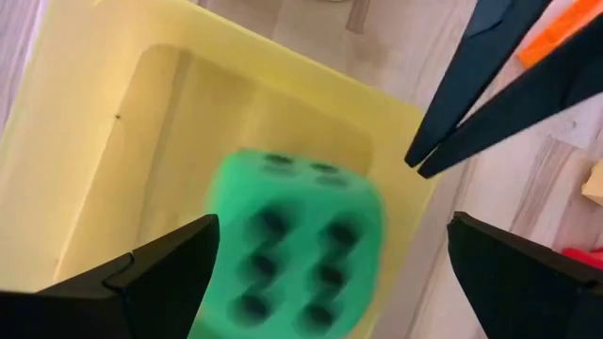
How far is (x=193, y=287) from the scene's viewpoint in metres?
0.087

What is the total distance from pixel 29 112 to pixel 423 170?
219 millimetres

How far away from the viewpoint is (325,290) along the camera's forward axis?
13.5 centimetres

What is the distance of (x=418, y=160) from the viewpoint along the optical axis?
89 millimetres

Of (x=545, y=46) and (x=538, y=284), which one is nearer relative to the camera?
(x=538, y=284)

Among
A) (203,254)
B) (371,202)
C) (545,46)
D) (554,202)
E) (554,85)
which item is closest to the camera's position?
(554,85)

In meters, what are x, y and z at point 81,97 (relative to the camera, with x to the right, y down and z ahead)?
(-0.134, -0.045, 0.182)

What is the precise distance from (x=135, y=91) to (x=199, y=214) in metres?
0.086

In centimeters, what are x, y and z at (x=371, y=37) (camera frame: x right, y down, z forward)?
(4.6, -9.2, 20.7)

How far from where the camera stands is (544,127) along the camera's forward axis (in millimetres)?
236

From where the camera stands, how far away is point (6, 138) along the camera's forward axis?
0.178 meters

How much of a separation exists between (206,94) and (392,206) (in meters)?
0.149

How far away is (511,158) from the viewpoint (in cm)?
23.4

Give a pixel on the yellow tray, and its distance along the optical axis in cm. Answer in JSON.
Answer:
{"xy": [112, 141], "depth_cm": 18.7}

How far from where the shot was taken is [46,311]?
0.044 m

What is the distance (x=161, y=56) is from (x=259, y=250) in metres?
0.138

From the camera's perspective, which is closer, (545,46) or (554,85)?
(554,85)

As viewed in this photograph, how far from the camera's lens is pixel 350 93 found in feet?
0.684
